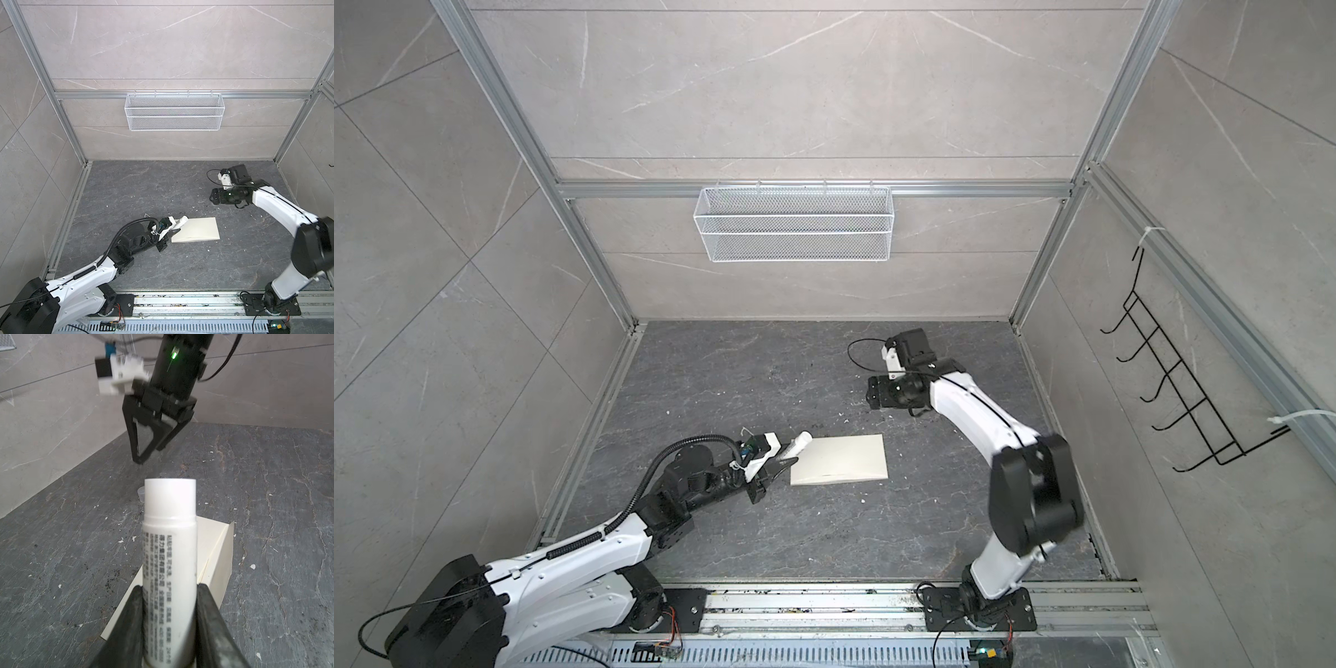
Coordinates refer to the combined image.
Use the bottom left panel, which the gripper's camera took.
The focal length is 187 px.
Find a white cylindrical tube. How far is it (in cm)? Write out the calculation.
Location: (168, 536)
Edges: (142, 573), (196, 573)
Apparent size = 196 - 142 = 54 px
Physical size ≈ 2.3 cm
Distance from the camera = focal length · physical size / apparent size = 187 · 2.3 / 54 = 8.0 cm
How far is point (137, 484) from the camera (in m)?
0.47
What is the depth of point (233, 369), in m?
0.59
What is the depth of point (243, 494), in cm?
38.3
